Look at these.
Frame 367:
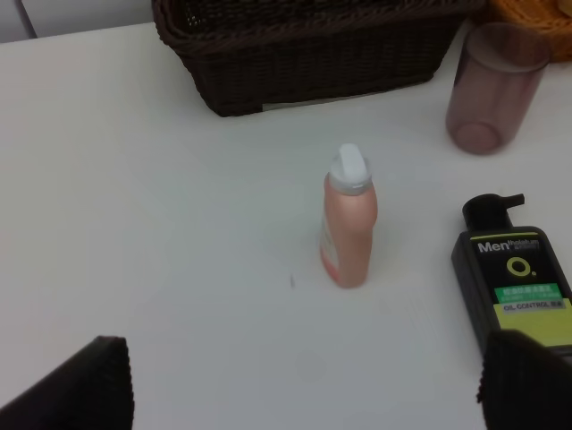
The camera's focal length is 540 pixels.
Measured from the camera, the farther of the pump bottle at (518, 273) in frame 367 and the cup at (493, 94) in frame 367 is the cup.
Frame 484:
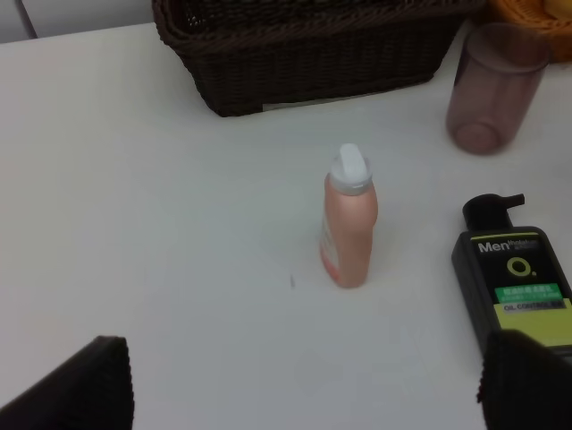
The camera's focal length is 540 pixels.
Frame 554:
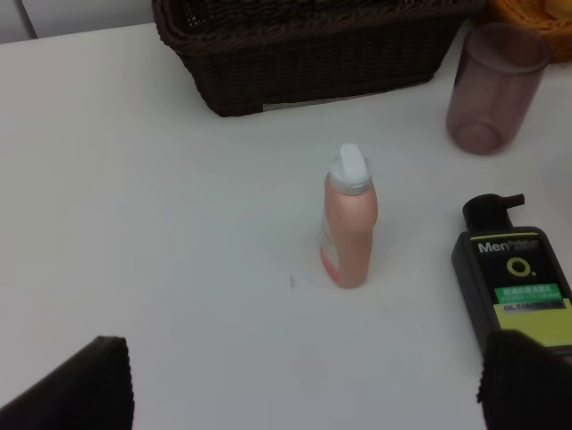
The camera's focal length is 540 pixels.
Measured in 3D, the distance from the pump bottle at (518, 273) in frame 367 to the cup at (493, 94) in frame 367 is 14.9 cm.
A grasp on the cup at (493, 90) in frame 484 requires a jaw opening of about 6.3 cm.
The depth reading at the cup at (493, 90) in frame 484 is 43.4 cm.
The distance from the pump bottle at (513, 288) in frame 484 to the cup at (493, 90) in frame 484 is 16.1 cm.
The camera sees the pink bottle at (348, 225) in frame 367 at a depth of 35.6 cm.
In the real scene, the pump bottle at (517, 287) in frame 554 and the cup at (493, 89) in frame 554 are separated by 16.0 cm, point to point.
